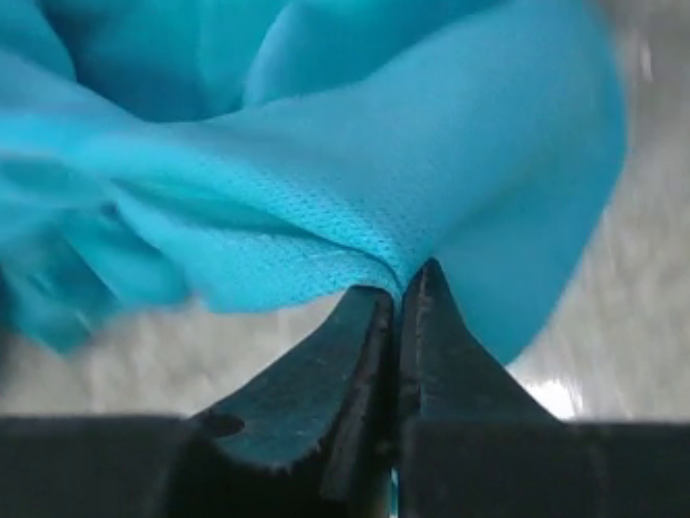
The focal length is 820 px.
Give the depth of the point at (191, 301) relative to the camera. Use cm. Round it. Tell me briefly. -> It's 40 cm away.
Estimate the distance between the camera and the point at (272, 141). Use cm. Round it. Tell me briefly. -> 17 cm, roughly.
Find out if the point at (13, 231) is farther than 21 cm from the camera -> yes
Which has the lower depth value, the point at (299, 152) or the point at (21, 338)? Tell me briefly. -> Closer: the point at (299, 152)
